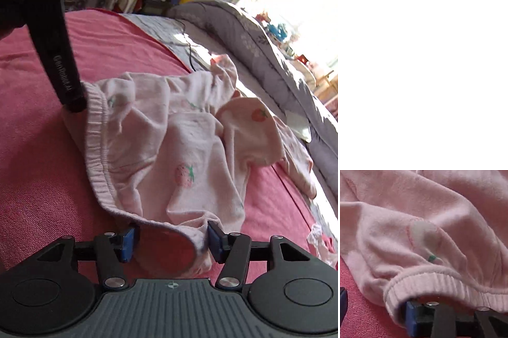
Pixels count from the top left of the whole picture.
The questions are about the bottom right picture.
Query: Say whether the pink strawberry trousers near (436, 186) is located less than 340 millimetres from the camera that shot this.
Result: Yes
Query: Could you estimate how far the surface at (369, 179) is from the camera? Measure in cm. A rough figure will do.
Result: About 20 centimetres
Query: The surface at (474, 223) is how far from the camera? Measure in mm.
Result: About 166 millimetres
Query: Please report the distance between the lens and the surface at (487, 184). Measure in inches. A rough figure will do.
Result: About 8 inches
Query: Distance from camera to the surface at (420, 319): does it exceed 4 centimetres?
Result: Yes
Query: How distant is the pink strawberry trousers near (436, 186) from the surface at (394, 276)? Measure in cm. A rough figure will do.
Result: About 9 centimetres
